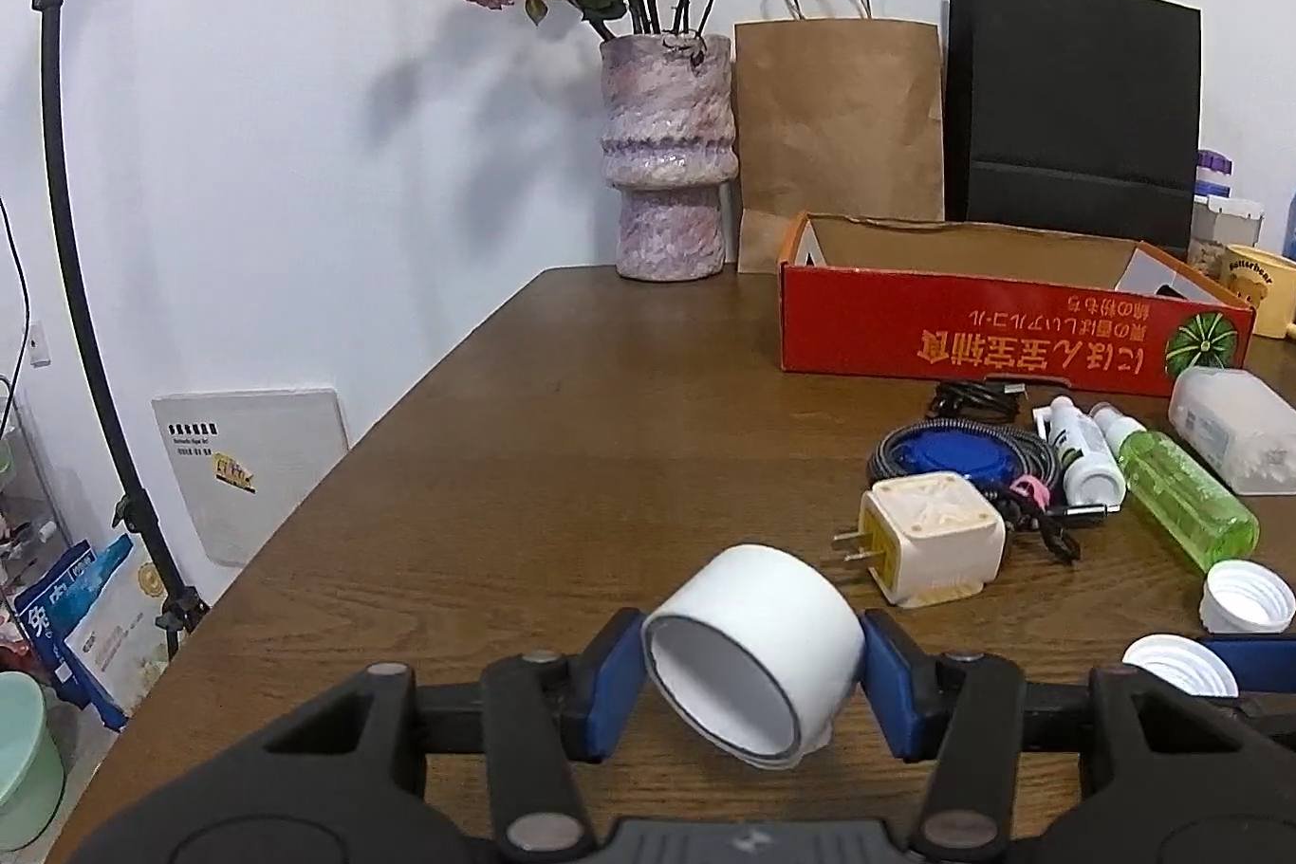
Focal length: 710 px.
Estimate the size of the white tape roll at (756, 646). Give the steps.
Real size ≈ 4.2 cm
Edge pixels: (692, 578), (830, 734)
Size in pixels = √((830 - 692)² + (734 - 578)²) = 208 px
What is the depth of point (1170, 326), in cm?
40.1
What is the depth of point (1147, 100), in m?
0.56
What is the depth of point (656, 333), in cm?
52.9
